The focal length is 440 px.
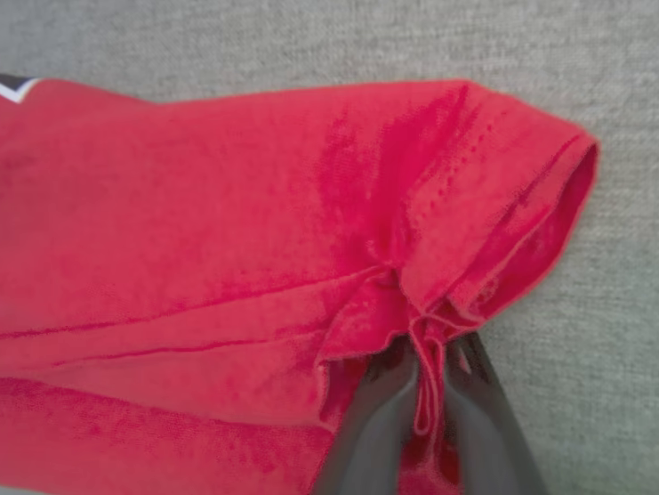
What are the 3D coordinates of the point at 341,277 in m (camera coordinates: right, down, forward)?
(0.003, 0.007, 0.097)

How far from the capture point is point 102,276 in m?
0.127

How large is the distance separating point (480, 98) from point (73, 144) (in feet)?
0.325

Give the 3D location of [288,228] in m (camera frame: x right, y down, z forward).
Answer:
(-0.009, -0.004, 0.102)

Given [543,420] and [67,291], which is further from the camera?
[67,291]

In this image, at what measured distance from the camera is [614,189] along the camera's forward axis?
2.93 inches

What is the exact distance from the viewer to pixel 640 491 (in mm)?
77

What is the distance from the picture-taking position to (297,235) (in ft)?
0.333

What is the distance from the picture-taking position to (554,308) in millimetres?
82

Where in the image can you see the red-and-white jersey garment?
(112, 223)

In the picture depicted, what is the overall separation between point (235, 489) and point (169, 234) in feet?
0.225

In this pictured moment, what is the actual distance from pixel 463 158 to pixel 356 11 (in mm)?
42

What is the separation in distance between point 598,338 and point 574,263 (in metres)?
0.016

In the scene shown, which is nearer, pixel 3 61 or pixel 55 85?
pixel 55 85

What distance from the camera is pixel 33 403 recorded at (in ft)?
0.491

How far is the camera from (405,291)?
3.35 inches

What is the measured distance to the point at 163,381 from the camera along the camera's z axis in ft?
0.391

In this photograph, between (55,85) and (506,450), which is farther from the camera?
(55,85)
